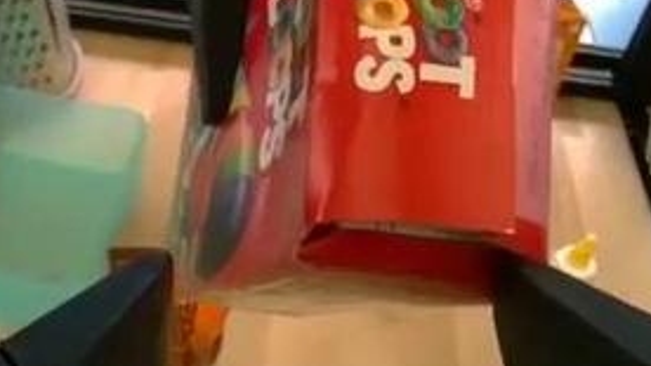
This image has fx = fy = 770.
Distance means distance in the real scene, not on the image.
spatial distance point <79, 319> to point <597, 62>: 0.841 metres
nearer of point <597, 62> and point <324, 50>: Point <324, 50>
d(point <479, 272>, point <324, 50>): 0.037 metres
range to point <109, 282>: 0.093 metres
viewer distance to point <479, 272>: 0.108 metres
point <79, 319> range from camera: 0.080 metres
